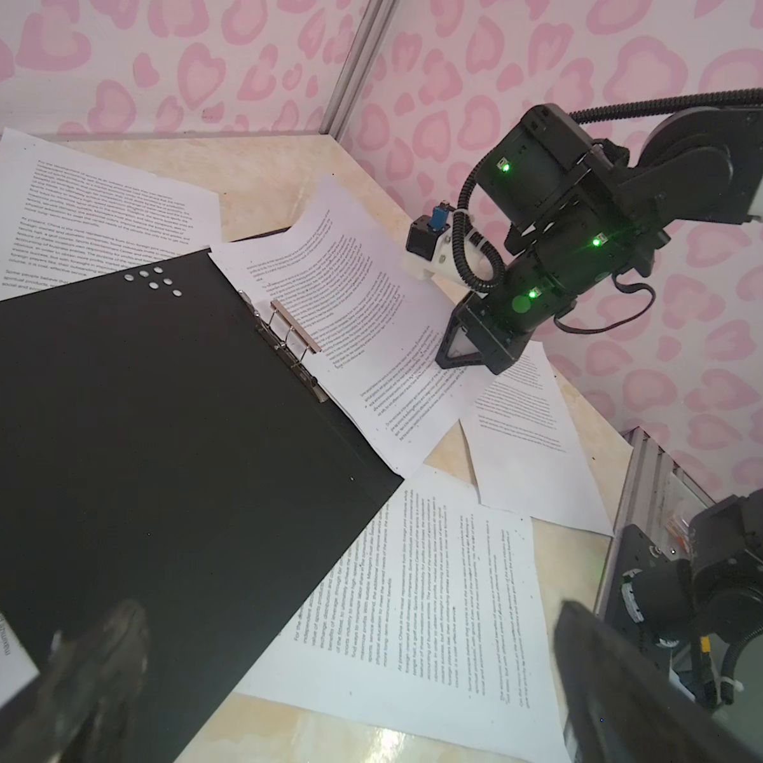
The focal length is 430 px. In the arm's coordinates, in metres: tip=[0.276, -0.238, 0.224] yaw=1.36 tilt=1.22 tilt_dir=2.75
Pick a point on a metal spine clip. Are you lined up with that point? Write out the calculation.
Metal spine clip: pixel (279, 337)
Going straight down, the gripper lands at: (176, 720)
Error right in the picture ≈ 0.029 m
Error up in the picture ≈ 0.289 m
Picture right, in the arm's axes = (cos(yaw), sin(yaw)) = (cos(1.36), sin(1.36)) = (0.209, 0.978)
Picture up, in the arm's axes = (-sin(yaw), cos(yaw)) = (-0.978, 0.209)
Move = error right · picture right + error up · picture up = 0.029 · (0.209, 0.978) + 0.289 · (-0.978, 0.209) = (-0.277, 0.089) m
New position = tip + move = (0.276, -0.238) + (-0.277, 0.089) = (-0.001, -0.149) m
Length of the move = √((-0.277)² + 0.089²) = 0.291 m
Lined up (within 0.02 m)? 0.291 ≥ 0.02, so no
